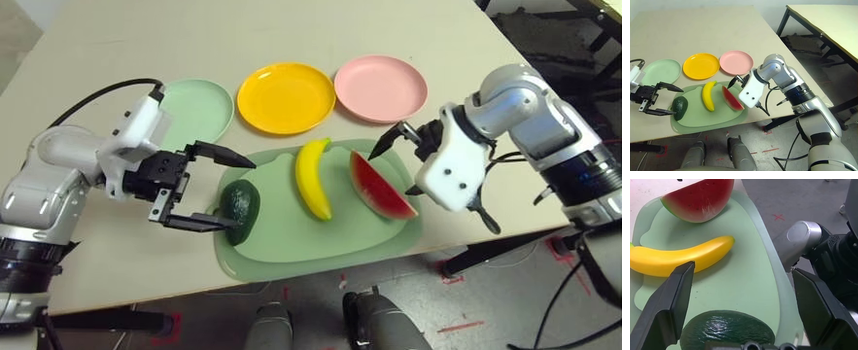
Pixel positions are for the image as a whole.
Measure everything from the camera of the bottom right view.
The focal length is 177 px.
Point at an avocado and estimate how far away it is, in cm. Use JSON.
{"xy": [724, 333], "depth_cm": 13.7}
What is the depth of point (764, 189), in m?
1.66
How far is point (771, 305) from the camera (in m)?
0.21
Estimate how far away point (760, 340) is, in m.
0.15
